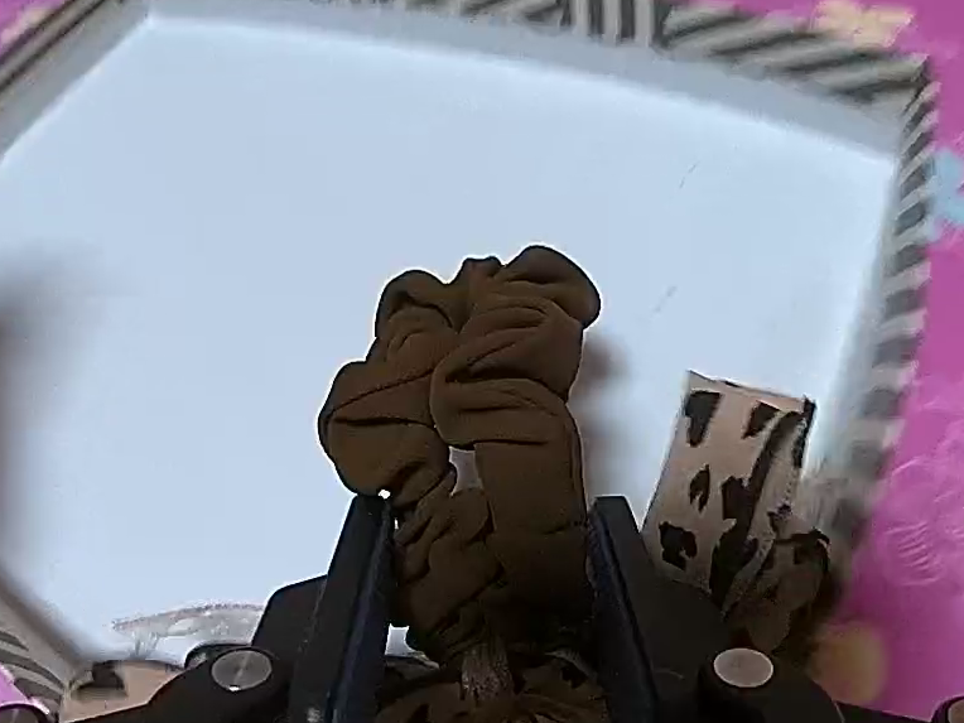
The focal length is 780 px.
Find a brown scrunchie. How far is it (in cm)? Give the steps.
Pixel: (471, 360)
Edges: (322, 444), (579, 455)
Apparent size = sqrt((579 - 322)^2 + (455 - 444)^2) = 257 px
Actual size: about 4.3 cm
Distance = focal length * actual size / apparent size = 780 * 4.3 / 257 = 13.1 cm
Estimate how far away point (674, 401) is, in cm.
17.0
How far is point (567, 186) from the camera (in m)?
0.214
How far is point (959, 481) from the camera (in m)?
0.147
